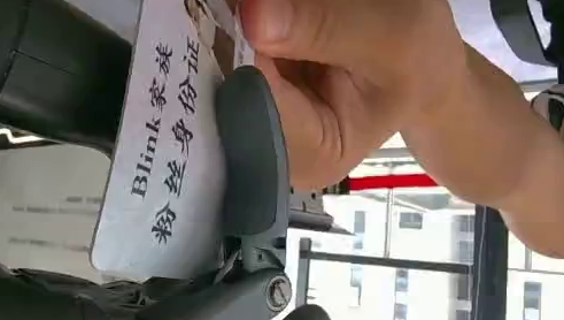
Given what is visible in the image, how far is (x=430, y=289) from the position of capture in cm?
377.3

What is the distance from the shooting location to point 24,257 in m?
4.156

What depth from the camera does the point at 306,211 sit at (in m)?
1.321

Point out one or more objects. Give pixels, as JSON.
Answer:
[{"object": "white card", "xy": [180, 94]}]

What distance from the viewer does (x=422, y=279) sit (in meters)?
3.826

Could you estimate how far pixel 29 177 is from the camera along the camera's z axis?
444.6 centimetres

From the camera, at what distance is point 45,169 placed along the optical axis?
4.383 meters
